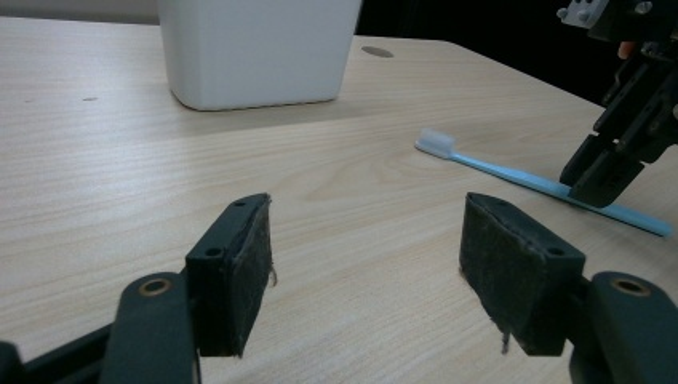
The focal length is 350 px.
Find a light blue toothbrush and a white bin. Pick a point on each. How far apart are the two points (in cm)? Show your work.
Light blue toothbrush: at (512, 176), depth ≈ 26.6 cm
White bin: at (256, 48), depth ≈ 24.7 cm
Gap across the image ≈ 21.3 cm
Depth gap = 26.6 − 24.7 = 1.9 cm
Straight-line distance = √(gap across the image² + depth gap²) = √(21.3² + 1.9²) = 21.4 cm
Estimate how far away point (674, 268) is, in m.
0.22
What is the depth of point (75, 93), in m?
0.24
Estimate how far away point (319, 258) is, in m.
0.17
